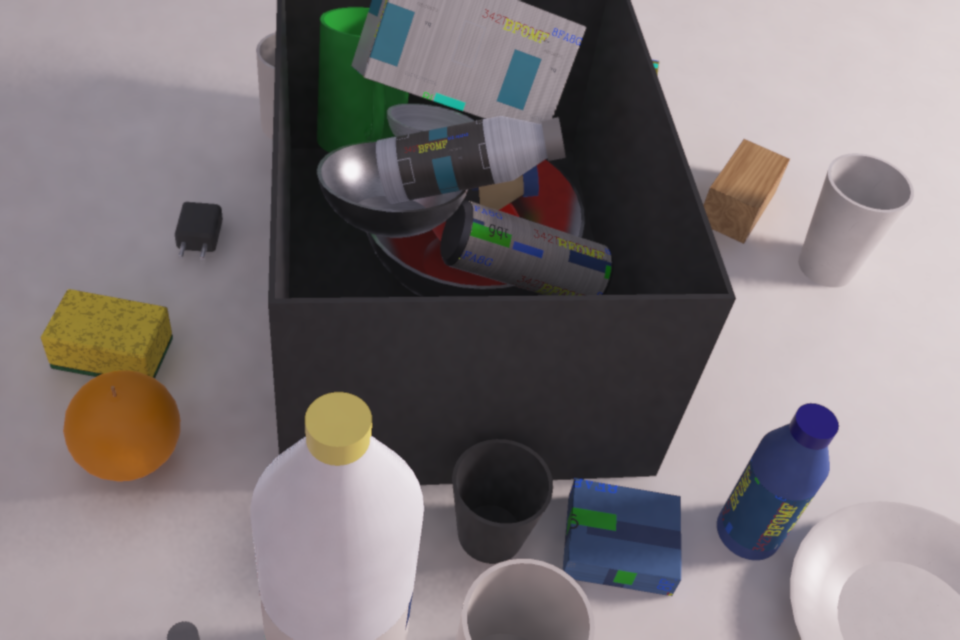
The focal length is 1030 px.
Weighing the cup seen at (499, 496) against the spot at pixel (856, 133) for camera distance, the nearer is the cup seen at (499, 496).
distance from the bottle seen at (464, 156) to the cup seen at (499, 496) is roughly 0.260 metres
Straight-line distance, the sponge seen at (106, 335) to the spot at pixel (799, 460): 0.535 metres.
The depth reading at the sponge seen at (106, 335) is 0.822 metres.
